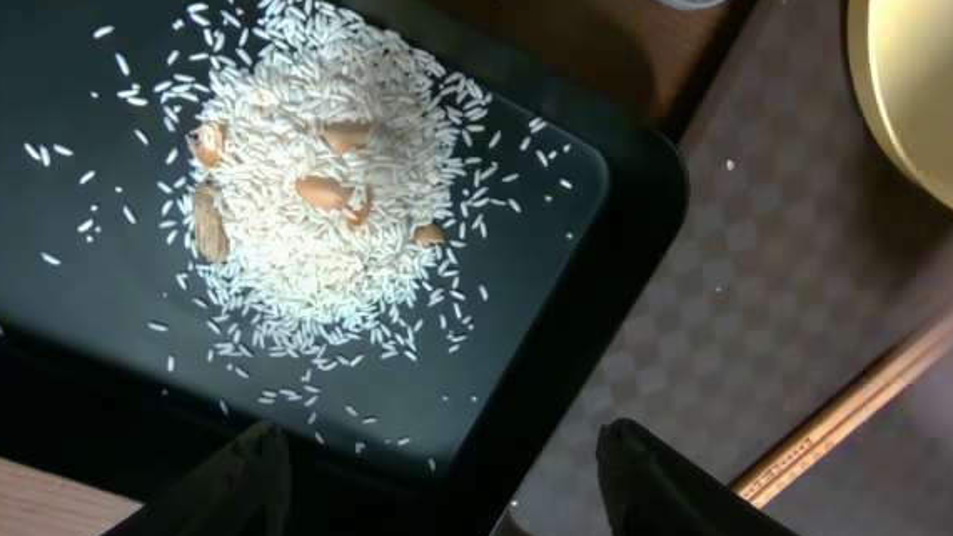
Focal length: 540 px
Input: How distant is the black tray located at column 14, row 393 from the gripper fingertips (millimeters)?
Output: Approximately 178mm.
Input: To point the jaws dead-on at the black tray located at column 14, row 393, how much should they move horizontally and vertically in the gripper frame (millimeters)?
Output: Left 151mm; down 55mm.
